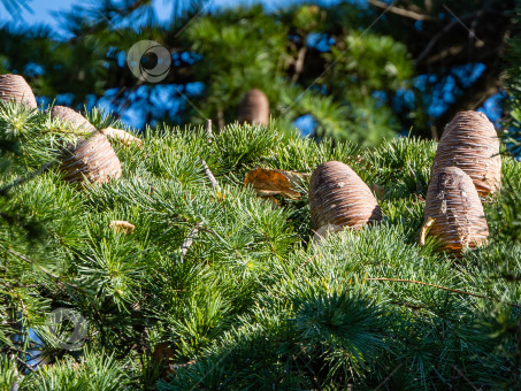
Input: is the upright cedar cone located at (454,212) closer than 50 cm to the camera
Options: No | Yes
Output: No
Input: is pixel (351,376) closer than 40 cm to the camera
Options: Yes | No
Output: No
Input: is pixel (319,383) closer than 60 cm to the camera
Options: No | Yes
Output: No
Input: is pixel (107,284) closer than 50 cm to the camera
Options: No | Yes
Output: No
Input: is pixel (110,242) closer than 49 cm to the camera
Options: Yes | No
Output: No
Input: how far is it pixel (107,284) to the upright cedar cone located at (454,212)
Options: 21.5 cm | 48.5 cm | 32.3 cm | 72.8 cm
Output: 32.3 cm
